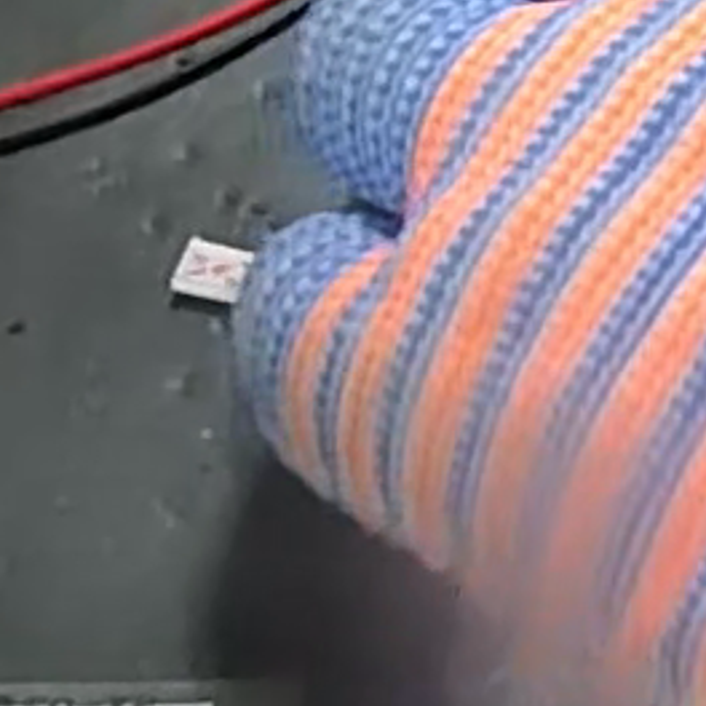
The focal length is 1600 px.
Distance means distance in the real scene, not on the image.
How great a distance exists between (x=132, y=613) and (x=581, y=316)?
62mm

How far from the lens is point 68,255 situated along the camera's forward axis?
0.173m

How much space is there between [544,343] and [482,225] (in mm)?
10

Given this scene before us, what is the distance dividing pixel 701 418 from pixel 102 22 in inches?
4.31

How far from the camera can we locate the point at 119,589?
0.504 feet

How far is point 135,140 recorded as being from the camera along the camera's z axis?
0.179 metres

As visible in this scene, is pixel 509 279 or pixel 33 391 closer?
pixel 509 279

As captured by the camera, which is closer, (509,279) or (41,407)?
(509,279)

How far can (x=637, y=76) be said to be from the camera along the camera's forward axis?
0.112 metres

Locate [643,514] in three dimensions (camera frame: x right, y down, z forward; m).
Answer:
(0.019, 0.011, 0.105)

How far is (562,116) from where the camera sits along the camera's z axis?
11.4cm

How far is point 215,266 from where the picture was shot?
0.168m

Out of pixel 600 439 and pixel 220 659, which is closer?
pixel 600 439

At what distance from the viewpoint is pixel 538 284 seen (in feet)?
0.364

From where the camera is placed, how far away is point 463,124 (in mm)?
120

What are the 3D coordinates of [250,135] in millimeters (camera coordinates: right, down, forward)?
(-11, -24, 179)

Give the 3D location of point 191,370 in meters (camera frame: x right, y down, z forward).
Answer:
(-0.016, 0.002, 0.165)

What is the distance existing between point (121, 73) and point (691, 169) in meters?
0.094

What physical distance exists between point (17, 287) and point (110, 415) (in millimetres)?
19

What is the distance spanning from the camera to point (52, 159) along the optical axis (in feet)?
0.588

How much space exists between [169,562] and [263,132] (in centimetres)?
5.1
